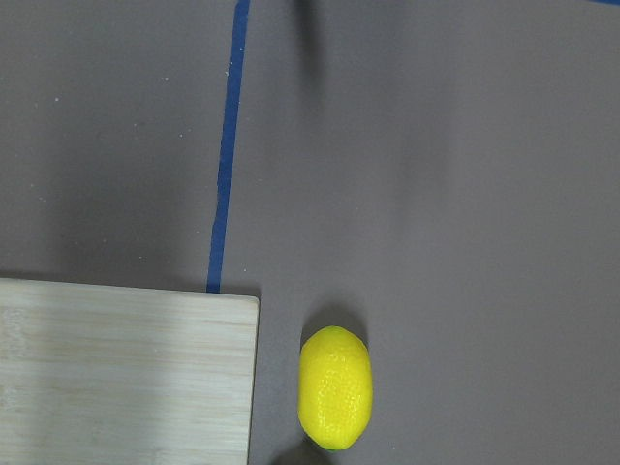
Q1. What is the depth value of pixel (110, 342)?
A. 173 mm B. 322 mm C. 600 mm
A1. B. 322 mm

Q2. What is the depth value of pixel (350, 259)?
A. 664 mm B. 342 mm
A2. B. 342 mm

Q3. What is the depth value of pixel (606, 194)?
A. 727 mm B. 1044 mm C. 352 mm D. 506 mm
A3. C. 352 mm

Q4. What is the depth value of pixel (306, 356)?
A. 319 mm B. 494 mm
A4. A. 319 mm

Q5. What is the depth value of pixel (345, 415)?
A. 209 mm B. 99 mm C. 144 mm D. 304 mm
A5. D. 304 mm

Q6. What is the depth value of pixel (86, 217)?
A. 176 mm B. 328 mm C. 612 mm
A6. B. 328 mm

